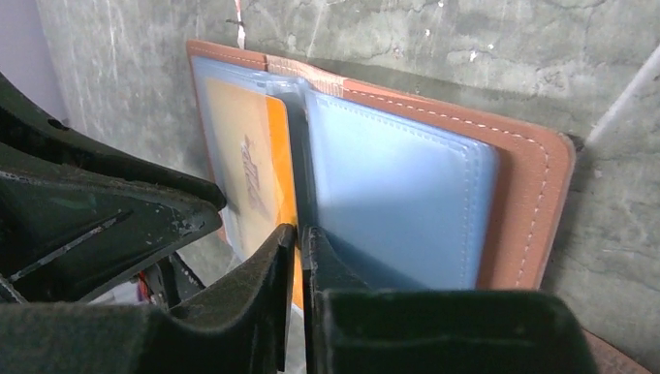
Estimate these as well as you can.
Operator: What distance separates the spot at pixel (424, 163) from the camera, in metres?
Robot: 0.100
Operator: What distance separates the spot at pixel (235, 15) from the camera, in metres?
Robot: 0.157
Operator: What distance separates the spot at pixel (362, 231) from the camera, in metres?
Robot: 0.125
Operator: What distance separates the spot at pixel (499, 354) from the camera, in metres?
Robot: 0.031
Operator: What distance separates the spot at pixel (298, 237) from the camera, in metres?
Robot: 0.147
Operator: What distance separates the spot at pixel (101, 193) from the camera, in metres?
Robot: 0.160
